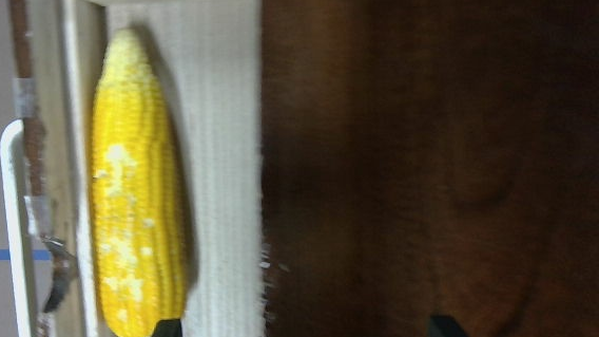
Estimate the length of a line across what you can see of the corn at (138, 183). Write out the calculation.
Actual size ≈ 4.8 cm
Edges: (92, 185), (179, 183)
Apparent size = sqrt((179 - 92)^2 + (185 - 183)^2) = 87 px
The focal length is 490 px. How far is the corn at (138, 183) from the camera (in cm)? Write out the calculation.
Distance from the camera = focal length * actual size / apparent size = 490 * 4.8 / 87 = 27.0 cm
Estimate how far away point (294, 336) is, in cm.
23.9
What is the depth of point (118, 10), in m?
0.31
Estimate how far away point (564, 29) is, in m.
0.22
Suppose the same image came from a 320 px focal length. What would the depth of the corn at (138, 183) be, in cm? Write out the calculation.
Distance from the camera = focal length * actual size / apparent size = 320 * 4.8 / 87 = 17.7 cm
